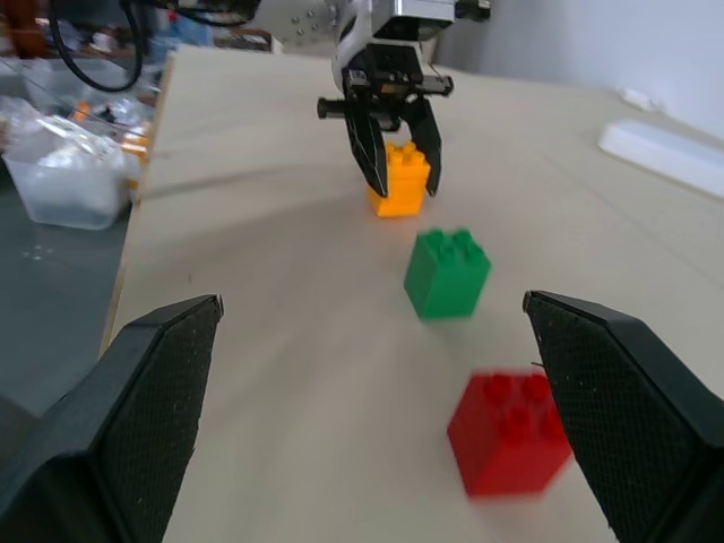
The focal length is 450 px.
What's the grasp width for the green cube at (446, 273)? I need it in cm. about 4.7 cm
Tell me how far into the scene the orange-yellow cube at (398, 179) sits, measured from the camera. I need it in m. about 0.306 m
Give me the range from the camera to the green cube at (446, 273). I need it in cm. about 22.4 cm
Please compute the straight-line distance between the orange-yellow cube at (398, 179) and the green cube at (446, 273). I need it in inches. about 4.1 in
